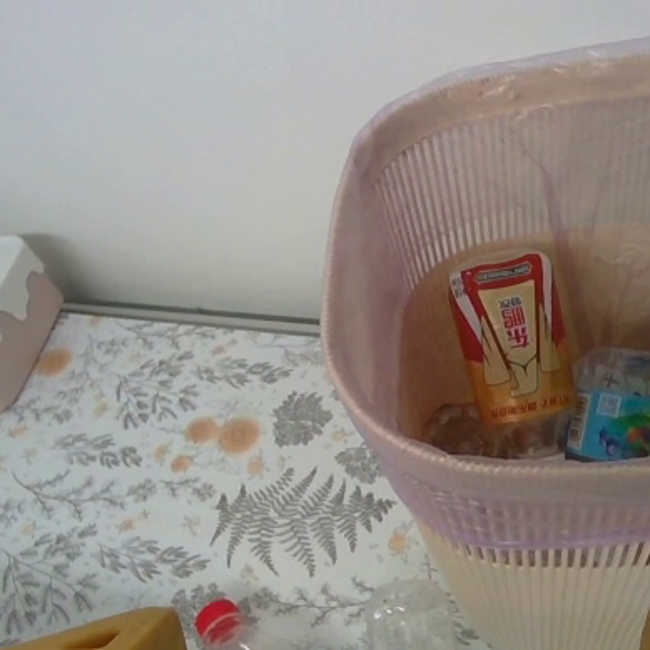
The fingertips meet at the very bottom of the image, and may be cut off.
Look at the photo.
Q1. Is 19 cm more than the distance from the fingertips to the orange-labelled bottle located at (508,335)?
A1. no

Q2. Compute the distance along the gripper's forward axis from the finger tips to the bin located at (425,418). Roughly is fine. Use a full sentence.
A2. Along where the gripper points, the separation between its tips and the bin located at (425,418) is 29 cm.

Q3. Compute the lateral displacement of the bin located at (425,418) from the center of the fingertips. Roughly is fine. Use a full sentence.
A3. Lining my fingers up with the bin located at (425,418) takes a sideways move of 1 cm to the right.

